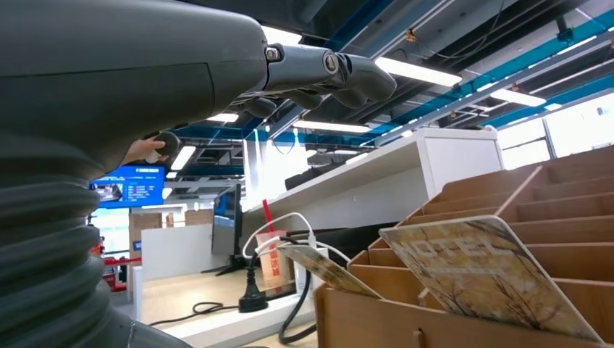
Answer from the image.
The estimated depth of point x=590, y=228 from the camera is 13.5 centimeters.
